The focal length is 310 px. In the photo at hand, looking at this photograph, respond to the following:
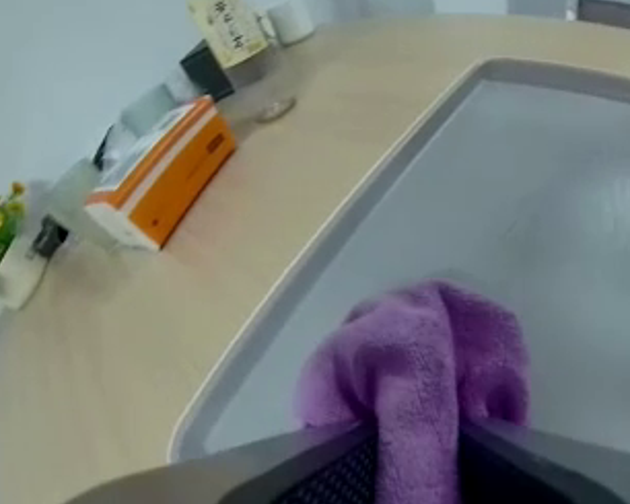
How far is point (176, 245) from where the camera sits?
0.314 m

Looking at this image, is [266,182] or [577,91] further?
[266,182]

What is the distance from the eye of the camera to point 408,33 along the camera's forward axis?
43.7 cm

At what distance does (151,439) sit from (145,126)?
378mm

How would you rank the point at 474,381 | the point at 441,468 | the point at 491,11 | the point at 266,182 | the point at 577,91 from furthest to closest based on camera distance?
1. the point at 491,11
2. the point at 266,182
3. the point at 577,91
4. the point at 474,381
5. the point at 441,468

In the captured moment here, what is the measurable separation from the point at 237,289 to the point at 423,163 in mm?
160

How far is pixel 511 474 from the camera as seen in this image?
52 mm

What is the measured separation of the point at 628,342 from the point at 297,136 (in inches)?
13.40

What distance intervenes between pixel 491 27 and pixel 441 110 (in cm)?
30.3

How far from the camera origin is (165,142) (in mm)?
309

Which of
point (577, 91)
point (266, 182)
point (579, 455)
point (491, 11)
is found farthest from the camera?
point (491, 11)

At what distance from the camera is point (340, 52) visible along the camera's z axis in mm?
485

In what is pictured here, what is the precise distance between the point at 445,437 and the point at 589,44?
1.517 ft

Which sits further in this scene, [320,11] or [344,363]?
[320,11]

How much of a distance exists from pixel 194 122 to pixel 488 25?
1.410ft

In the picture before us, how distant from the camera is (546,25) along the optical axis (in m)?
0.306

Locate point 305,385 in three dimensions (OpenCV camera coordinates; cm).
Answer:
(-0.5, 4.7, 10.7)

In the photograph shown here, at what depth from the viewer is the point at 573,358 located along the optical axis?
0.309 ft

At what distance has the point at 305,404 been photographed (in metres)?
0.106

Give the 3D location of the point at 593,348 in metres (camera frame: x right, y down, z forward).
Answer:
(0.114, 0.042, 0.091)

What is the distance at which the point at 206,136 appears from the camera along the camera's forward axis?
1.133 feet

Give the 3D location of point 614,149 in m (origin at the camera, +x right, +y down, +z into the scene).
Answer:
(0.191, -0.075, 0.137)

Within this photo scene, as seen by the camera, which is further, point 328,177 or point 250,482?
point 328,177
